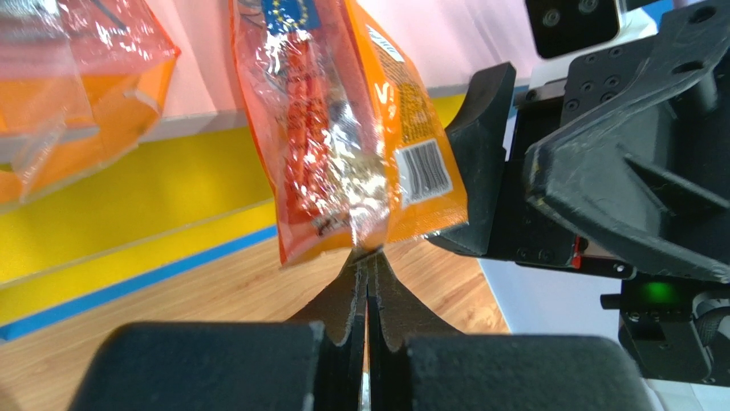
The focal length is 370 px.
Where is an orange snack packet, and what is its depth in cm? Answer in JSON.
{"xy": [356, 154], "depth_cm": 10.9}
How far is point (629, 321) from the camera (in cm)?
22.4
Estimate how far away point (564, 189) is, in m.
0.080
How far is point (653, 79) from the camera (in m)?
0.111
